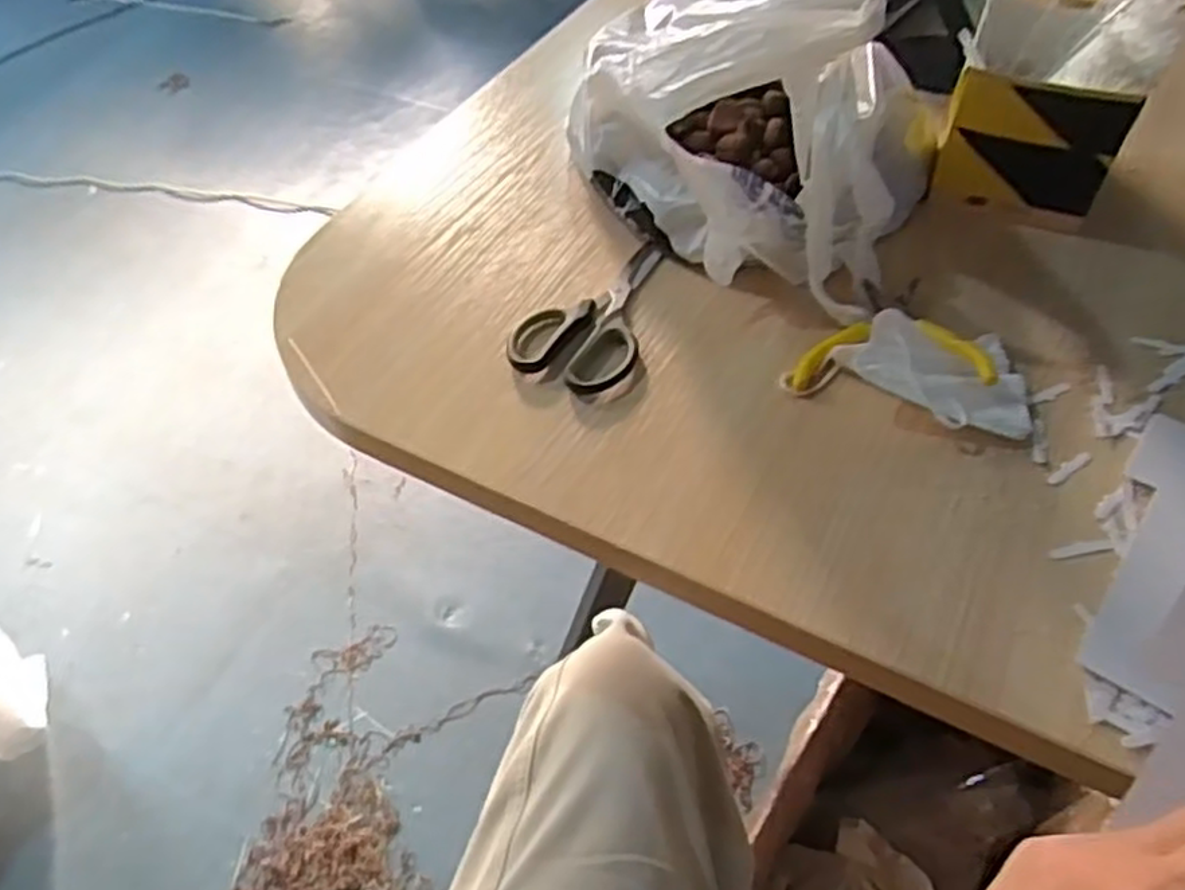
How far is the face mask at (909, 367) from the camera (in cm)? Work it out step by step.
Edges: (785, 375), (1033, 430)
Physical size ≈ 14.4 cm
Apparent size = √((1033 − 785)² + (430 − 375)²) = 254 px
Focal length ≈ 890 px
Distance from the camera = focal length × physical size ÷ apparent size = 890 × 14.4 ÷ 254 = 50.5 cm
